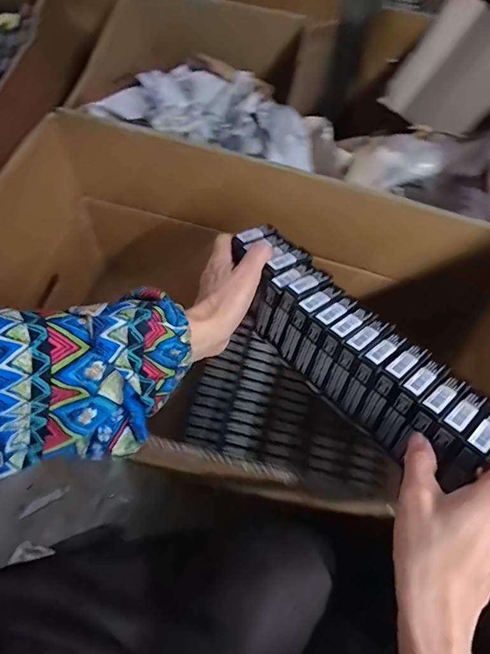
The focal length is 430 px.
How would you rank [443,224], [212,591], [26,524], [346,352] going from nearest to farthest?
[346,352], [212,591], [443,224], [26,524]

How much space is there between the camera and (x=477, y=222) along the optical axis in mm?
531

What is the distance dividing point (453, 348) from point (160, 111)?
0.532 meters

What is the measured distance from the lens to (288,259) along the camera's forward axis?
16.42 inches

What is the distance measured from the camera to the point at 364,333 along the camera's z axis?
1.194ft

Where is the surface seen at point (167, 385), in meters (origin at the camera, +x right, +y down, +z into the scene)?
(-0.062, 0.046, 0.348)

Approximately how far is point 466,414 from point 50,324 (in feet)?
1.018

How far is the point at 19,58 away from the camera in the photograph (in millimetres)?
861

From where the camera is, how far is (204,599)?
483 millimetres

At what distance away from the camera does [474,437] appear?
0.308 m

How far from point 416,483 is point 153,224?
2.016ft

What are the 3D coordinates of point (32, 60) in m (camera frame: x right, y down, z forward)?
(-0.441, -0.554, 0.885)

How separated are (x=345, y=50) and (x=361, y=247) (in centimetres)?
77.6

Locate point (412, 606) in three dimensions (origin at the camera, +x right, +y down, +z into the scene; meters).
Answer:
(0.091, 0.151, 0.241)

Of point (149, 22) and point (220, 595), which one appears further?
point (149, 22)

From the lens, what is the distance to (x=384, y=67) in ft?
3.276

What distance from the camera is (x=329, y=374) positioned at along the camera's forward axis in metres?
0.384

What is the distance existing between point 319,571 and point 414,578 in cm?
27.8

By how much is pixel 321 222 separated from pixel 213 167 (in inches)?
7.21

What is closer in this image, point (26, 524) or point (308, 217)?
point (308, 217)

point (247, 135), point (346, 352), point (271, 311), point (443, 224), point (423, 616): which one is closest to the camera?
point (423, 616)

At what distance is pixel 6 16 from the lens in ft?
3.234

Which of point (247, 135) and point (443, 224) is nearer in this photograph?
point (443, 224)
